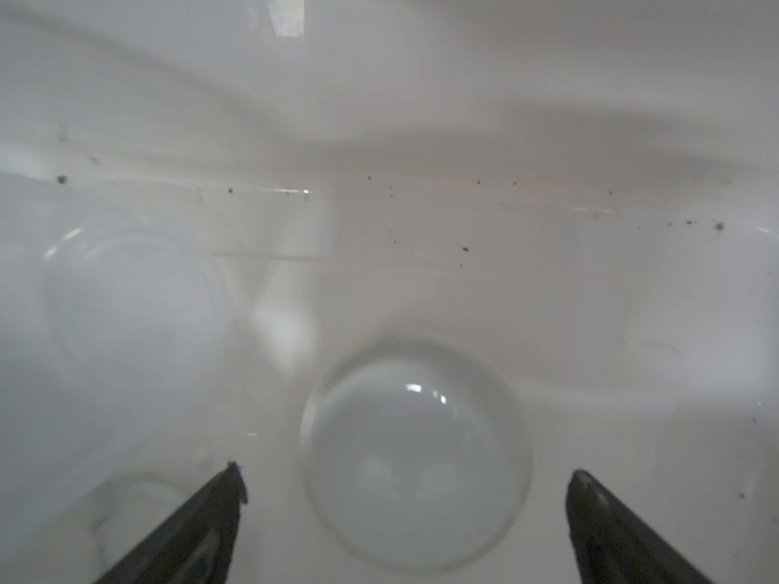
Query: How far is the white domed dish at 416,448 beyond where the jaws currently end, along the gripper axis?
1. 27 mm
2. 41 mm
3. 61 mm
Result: 1. 27 mm
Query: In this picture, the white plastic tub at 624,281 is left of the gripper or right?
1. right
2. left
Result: 1. right
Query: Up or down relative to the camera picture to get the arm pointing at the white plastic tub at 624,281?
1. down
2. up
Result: 2. up
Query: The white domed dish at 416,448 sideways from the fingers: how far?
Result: 6 mm right
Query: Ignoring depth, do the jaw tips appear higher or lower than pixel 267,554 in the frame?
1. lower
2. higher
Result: 2. higher
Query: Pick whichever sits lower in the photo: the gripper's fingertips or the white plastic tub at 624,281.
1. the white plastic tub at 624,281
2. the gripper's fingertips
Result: 2. the gripper's fingertips
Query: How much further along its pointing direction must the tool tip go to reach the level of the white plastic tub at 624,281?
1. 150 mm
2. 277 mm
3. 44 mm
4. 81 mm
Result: 3. 44 mm
